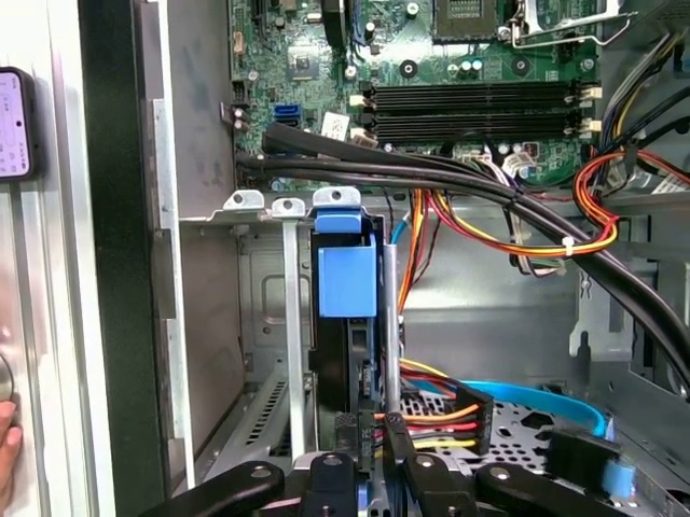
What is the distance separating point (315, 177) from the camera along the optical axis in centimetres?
22.9

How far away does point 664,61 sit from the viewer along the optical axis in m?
0.267

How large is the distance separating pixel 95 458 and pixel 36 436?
0.051 metres

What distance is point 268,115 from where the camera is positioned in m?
0.293

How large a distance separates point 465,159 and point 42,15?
12.65 inches

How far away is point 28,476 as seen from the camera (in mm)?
342

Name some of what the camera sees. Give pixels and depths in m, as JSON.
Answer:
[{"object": "disk", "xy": [347, 283], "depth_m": 0.159}]

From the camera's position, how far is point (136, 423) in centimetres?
14.9

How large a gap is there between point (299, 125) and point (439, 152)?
96 millimetres

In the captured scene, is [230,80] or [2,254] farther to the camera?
[2,254]

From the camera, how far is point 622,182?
0.882 feet

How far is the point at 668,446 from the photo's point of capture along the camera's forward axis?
0.228 m

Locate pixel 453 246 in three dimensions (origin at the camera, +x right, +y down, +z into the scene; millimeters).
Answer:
(80, -13, 316)

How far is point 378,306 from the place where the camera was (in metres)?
0.171

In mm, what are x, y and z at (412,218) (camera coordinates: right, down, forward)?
(38, -26, 242)

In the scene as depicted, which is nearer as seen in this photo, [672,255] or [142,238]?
[142,238]

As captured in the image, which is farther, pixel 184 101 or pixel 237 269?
pixel 237 269

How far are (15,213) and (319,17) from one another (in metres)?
0.273
